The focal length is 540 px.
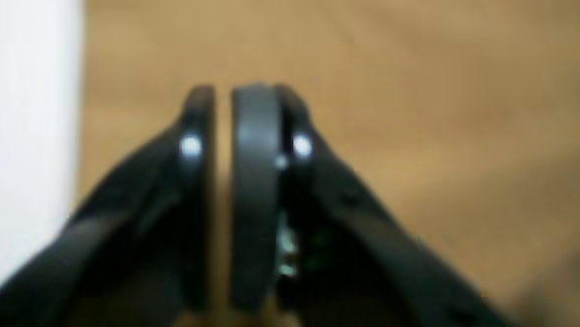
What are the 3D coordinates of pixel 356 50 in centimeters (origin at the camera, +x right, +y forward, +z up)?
(2.3, 19.4, 4.1)

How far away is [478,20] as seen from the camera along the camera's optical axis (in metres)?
0.196

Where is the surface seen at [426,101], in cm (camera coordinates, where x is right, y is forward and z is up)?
(4.6, 19.1, 2.2)

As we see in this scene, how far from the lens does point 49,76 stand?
18.2cm

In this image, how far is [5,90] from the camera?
0.181 metres

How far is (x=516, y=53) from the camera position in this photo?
193 mm

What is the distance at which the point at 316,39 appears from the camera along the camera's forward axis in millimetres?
195

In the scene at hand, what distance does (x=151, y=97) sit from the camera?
0.610 ft

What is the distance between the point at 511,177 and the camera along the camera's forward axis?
18.5 centimetres

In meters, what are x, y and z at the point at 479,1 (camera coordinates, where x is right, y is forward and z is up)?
(0.067, 0.197, 0.058)

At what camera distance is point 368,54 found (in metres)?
0.194

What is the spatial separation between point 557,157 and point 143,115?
5.49 inches

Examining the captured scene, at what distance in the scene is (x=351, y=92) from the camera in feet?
0.630

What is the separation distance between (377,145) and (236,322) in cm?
7.6
